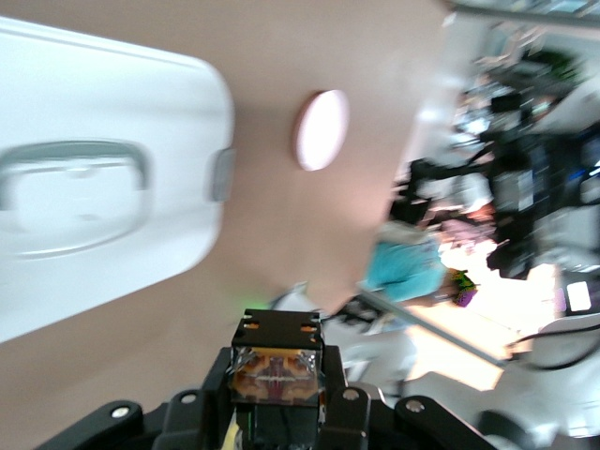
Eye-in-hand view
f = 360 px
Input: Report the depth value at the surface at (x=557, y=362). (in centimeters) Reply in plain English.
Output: Depth: 43.3 cm.
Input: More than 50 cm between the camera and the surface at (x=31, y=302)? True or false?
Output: false
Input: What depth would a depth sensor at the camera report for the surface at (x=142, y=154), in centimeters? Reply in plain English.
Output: 34.0 cm from the camera.
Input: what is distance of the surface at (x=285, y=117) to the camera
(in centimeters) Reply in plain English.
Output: It's roughly 73.2 cm from the lens.
